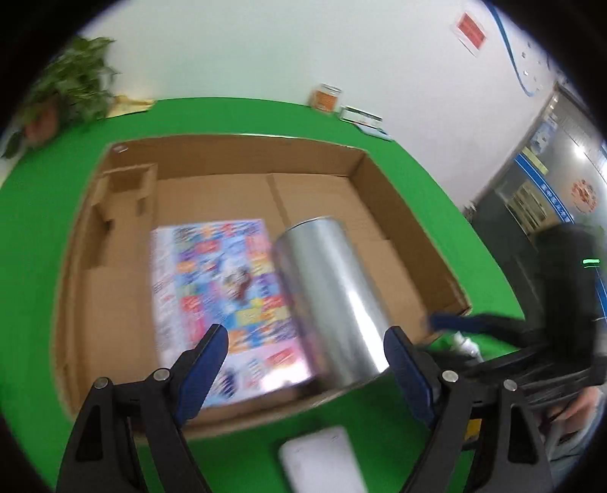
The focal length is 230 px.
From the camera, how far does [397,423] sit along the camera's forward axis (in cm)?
21.8

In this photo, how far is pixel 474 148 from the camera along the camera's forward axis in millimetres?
1199

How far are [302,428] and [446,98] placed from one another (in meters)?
1.402

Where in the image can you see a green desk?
(34,235)

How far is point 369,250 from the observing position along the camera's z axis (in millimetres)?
353

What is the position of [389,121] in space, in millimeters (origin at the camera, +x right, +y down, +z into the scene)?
(406, -656, 900)

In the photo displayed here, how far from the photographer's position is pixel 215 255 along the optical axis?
0.220 metres

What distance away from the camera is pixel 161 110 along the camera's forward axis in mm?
471

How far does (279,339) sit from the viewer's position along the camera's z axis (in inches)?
7.63

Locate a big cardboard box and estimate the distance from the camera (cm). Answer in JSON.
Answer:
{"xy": [410, 243], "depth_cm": 34.2}

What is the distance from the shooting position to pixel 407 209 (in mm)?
345

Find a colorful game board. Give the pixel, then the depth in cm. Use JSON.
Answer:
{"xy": [216, 288], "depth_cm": 20.3}

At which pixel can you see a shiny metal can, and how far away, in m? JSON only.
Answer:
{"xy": [330, 300], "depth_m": 0.194}

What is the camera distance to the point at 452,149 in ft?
3.813

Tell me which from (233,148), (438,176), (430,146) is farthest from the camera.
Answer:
(438,176)

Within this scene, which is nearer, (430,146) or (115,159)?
(115,159)

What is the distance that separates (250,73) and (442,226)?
0.746 meters

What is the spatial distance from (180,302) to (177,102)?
26.79 inches

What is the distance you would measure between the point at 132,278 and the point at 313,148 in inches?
13.60

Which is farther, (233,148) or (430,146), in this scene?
(430,146)

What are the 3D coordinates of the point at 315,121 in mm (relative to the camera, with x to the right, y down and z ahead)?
(40, -442, 641)
